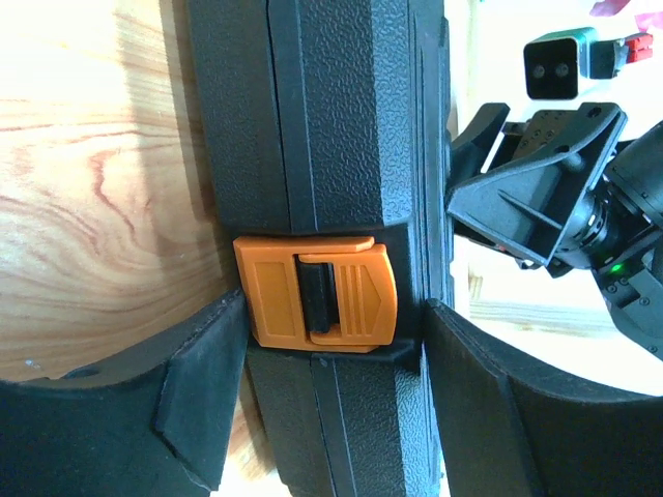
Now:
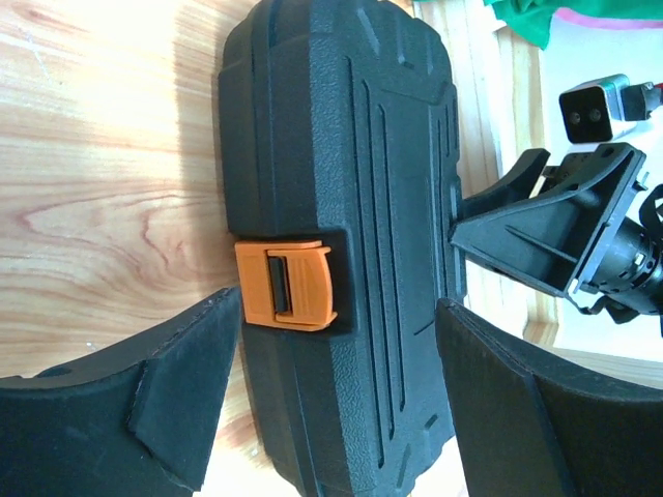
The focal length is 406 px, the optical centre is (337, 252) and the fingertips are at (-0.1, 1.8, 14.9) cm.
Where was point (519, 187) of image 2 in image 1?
[481, 144]
